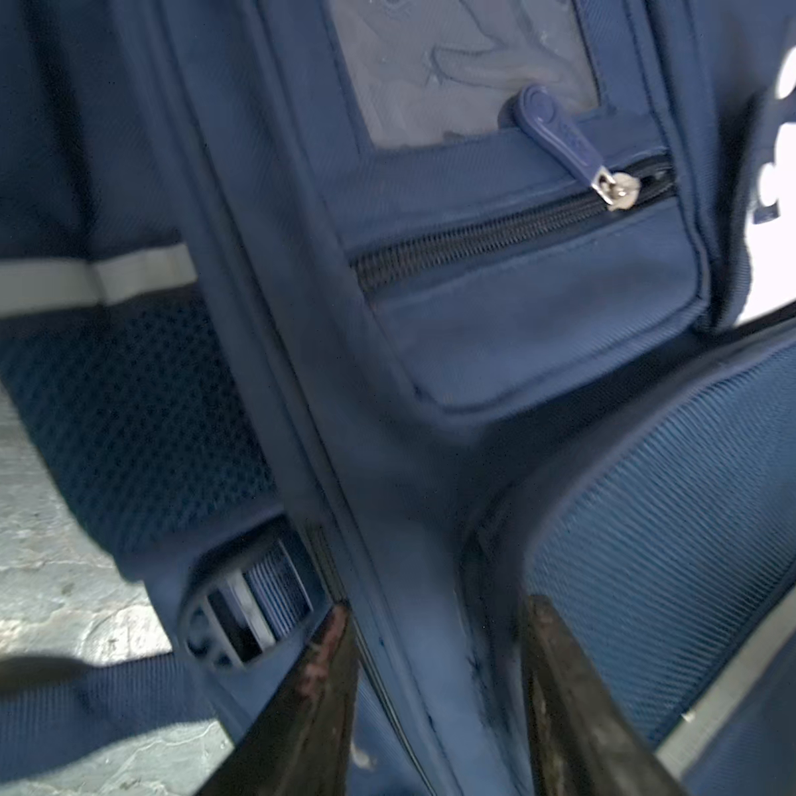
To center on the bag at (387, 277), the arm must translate left.
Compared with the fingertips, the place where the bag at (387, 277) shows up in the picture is higher.
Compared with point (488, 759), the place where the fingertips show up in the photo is higher.
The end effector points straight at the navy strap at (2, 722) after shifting 5.2 in left and 2.3 in down.
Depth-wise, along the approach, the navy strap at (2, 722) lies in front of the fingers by 0.7 in.
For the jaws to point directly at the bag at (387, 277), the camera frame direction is up.
